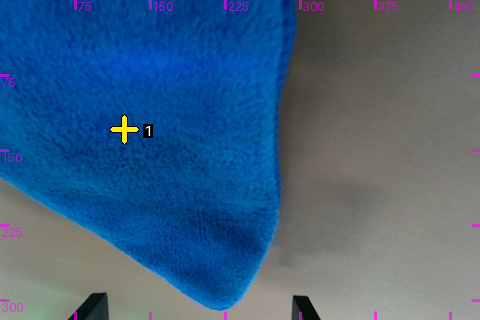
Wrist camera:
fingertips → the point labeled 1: 100 millimetres.
